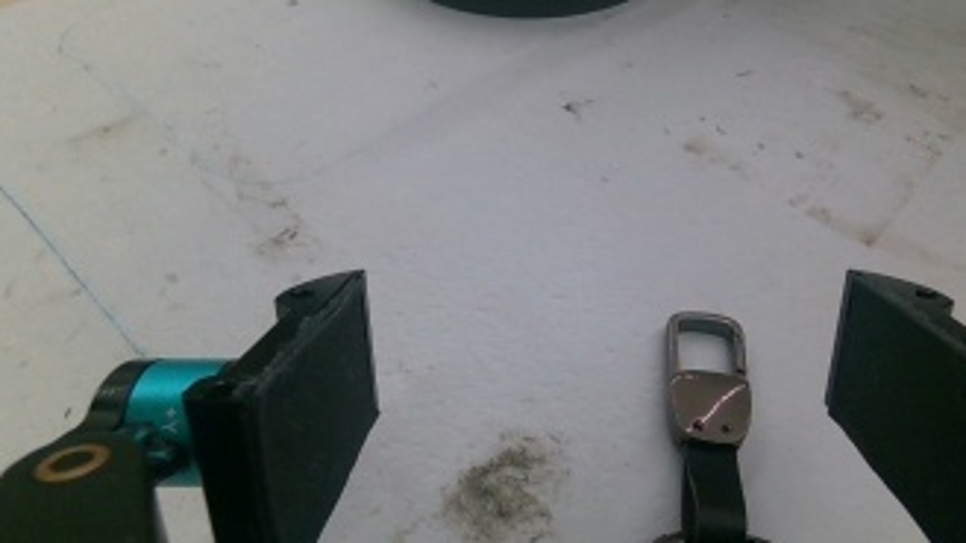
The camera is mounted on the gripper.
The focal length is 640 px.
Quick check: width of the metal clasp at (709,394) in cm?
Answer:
1.9
